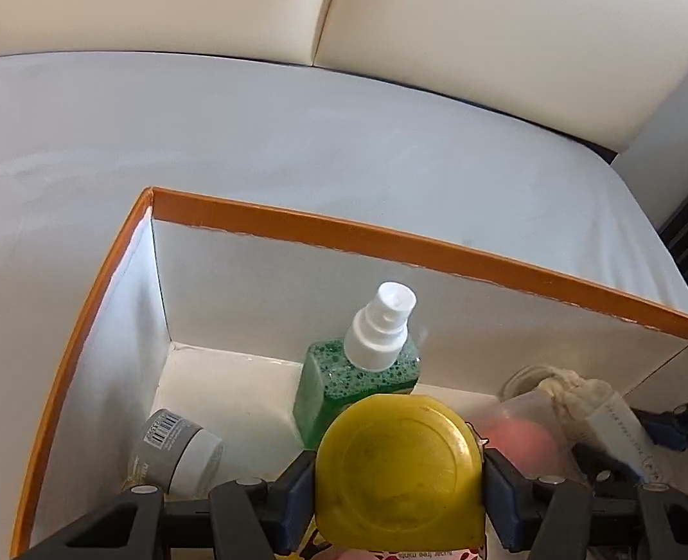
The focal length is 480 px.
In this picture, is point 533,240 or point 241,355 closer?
point 241,355

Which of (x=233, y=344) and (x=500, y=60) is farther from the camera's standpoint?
(x=500, y=60)

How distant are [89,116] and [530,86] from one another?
500mm

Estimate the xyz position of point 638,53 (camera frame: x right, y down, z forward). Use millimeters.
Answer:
(353, -301, 474)

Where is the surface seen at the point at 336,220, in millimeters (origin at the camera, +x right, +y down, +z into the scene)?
(-4, -26, 209)

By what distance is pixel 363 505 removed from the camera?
119 mm

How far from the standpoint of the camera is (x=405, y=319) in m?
0.19

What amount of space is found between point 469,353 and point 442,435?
0.15 m

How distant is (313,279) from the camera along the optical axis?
0.760ft

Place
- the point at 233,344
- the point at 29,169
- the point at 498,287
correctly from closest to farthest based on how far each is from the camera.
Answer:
the point at 498,287, the point at 233,344, the point at 29,169

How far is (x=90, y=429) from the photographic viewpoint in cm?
16.7

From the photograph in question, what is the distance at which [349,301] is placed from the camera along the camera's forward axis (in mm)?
240

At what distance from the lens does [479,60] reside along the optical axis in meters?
0.51

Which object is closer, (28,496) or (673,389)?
(28,496)

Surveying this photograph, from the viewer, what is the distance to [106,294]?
17.2 cm

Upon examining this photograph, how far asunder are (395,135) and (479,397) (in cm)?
28.9

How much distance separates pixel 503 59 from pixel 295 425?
47.8 cm

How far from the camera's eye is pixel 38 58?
0.46 metres

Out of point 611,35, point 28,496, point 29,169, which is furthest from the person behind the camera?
point 611,35

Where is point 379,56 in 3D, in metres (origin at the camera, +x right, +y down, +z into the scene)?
(0.034, -0.262, 0.519)

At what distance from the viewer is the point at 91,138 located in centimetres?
38.7

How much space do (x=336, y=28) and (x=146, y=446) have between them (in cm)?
47.3

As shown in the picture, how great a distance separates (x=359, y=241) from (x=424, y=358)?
3.70 inches
